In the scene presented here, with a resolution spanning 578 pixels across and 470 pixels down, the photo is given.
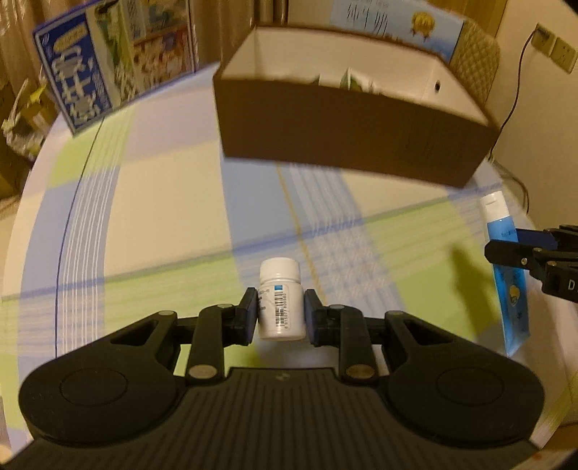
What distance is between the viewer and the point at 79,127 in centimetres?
36.0

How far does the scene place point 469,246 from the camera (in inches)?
11.09

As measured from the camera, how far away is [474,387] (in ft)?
0.14

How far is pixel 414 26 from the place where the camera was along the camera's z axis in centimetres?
35.6

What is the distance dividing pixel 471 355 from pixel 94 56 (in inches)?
21.21

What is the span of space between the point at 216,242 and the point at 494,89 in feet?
3.34

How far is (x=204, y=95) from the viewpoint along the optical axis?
42.4 cm

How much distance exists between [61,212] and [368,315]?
15.82 inches

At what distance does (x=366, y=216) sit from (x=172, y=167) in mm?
250

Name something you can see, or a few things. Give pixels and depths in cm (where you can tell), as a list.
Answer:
- small white pill bottle (280, 303): 14.0 cm
- tube (510, 295)
- open brown cardboard box (346, 133): 28.2 cm
- blue picture box (108, 68): 32.8 cm

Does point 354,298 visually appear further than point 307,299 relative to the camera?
Yes

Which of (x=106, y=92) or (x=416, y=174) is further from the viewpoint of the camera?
(x=106, y=92)

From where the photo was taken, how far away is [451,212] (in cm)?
31.0

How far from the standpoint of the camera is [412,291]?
0.820ft

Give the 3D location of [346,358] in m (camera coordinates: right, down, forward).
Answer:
(0.018, 0.036, 0.067)

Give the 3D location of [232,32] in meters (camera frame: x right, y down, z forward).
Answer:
(-0.262, -1.038, 1.130)

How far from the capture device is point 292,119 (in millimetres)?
274

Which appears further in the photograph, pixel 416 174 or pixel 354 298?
pixel 416 174
